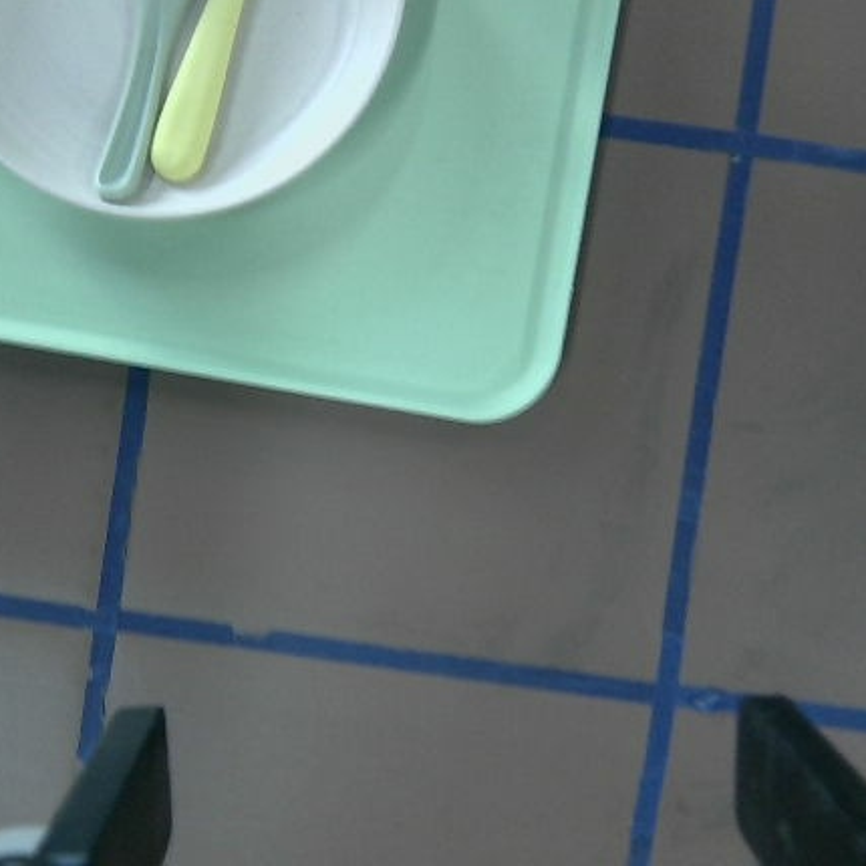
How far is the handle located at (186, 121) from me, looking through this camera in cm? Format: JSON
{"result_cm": 38.7}
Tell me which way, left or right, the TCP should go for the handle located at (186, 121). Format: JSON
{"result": "left"}
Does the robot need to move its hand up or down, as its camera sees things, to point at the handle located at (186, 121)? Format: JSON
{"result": "up"}
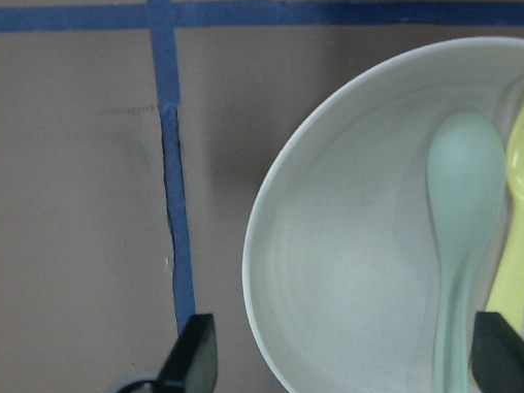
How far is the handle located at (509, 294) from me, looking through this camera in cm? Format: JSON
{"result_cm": 23.4}
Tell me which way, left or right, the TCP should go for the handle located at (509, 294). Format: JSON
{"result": "right"}
